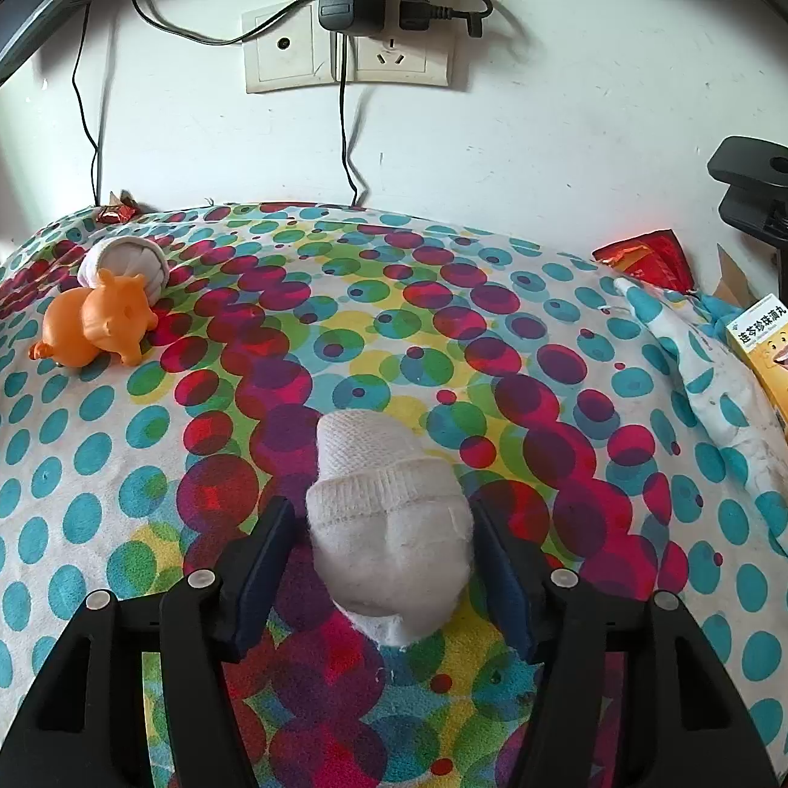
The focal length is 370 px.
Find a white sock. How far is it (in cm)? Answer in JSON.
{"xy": [390, 520], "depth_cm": 9.0}
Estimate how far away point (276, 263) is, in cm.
23.4
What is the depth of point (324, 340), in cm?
18.3
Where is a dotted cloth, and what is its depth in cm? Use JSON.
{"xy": [64, 482], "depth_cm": 12.9}
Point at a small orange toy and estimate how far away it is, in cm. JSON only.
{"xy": [84, 321], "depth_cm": 14.8}
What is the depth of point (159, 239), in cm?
27.9
